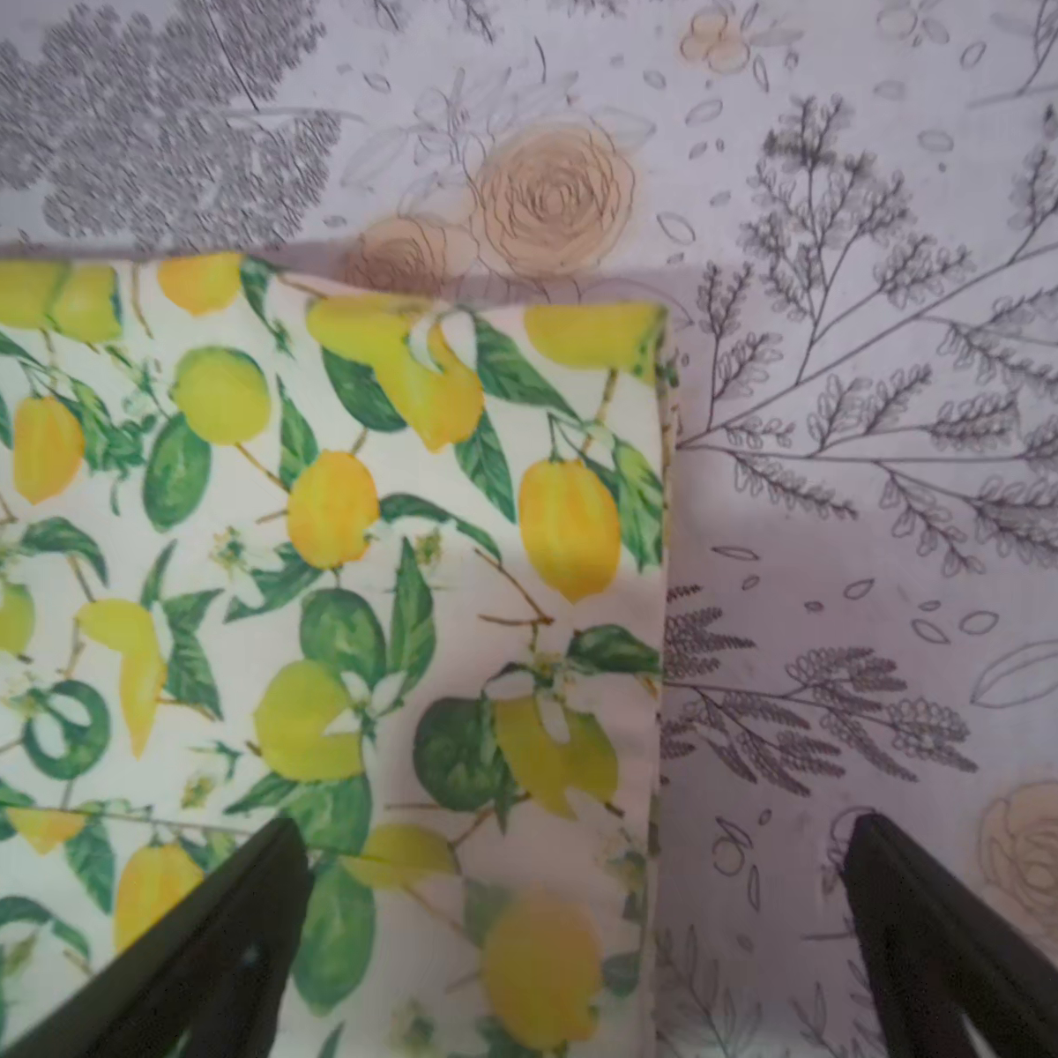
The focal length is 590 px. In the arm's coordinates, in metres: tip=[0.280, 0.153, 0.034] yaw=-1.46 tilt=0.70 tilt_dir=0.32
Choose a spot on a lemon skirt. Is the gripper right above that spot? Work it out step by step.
Lemon skirt: pixel (201, 550)
Going straight down, the gripper lands at: (602, 817)
Error right in the picture: about -0.089 m
Error up in the picture: about 0.050 m
Picture right, in the arm's axes = (cos(yaw), sin(yaw)) = (cos(-1.46), sin(-1.46)) = (0.111, -0.994)
Picture up, in the arm's axes = (-sin(yaw), cos(yaw)) = (0.994, 0.111)
Move = error right * picture right + error up * picture up = -0.089 * (0.111, -0.994) + 0.050 * (0.994, 0.111) = (0.040, 0.094) m
New position = tip + move = (0.280, 0.153) + (0.040, 0.094) = (0.320, 0.247) m
Distance to move = sqrt(0.040^2 + 0.094^2) = 0.102 m
Lined up (within 0.02 m)? 0.102 >= 0.02, so no
